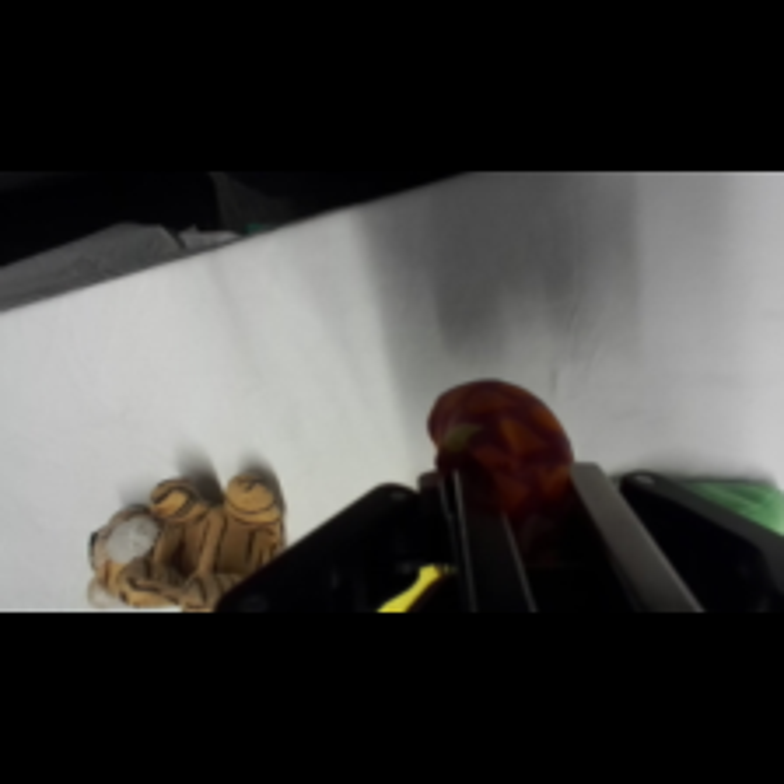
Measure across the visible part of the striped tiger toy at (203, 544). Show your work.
Actual size ≈ 12.0 cm
Endpoints: (92, 544), (281, 544)
Size in the image = 281 - 92 = 189 px
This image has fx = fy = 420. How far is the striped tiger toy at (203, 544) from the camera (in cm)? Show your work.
Depth = focal length · actual size / size in the image = 420 · 12.0 / 189 = 26.7 cm
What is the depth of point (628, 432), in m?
0.24
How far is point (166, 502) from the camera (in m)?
0.26
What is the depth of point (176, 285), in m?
0.26
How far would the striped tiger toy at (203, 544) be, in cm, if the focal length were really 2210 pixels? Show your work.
Depth = focal length · actual size / size in the image = 2210 · 12.0 / 189 = 140.3 cm
